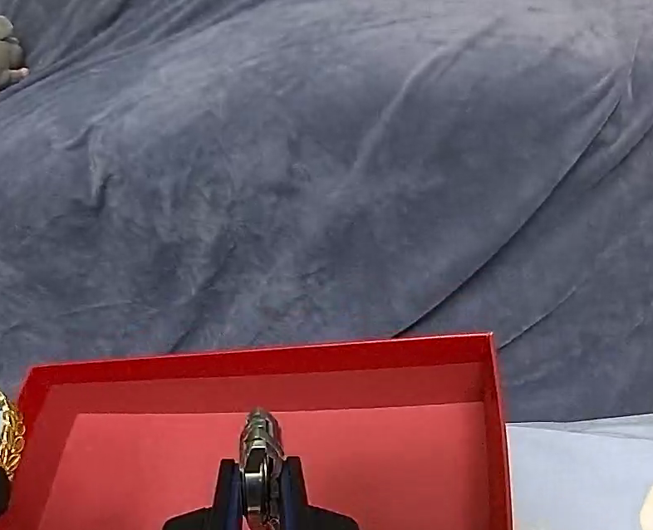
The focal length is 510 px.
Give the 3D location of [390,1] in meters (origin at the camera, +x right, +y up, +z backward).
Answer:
(0.101, 0.383, -0.669)

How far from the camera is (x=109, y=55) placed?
2.806ft

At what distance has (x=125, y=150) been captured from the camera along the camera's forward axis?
2.050ft

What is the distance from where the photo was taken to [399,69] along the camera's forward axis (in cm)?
55.2

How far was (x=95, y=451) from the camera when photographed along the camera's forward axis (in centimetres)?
25.2

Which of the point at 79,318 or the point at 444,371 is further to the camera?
the point at 79,318

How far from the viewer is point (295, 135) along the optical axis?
23.09 inches

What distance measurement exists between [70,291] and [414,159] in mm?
573

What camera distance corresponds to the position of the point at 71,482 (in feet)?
0.786

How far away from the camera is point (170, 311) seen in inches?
29.18

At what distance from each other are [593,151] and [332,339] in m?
0.418

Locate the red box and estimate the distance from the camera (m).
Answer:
(258, 361), 0.224 m

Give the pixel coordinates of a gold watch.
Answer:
(258, 444)

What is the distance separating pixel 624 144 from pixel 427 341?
47.9 cm

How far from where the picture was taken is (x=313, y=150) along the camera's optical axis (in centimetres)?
59.0

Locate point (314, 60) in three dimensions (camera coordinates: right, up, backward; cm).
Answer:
(-0.9, 24.8, -58.6)

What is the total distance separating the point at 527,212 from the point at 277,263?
32.2 centimetres

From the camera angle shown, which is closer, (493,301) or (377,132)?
(377,132)

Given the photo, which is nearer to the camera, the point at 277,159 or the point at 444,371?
the point at 444,371
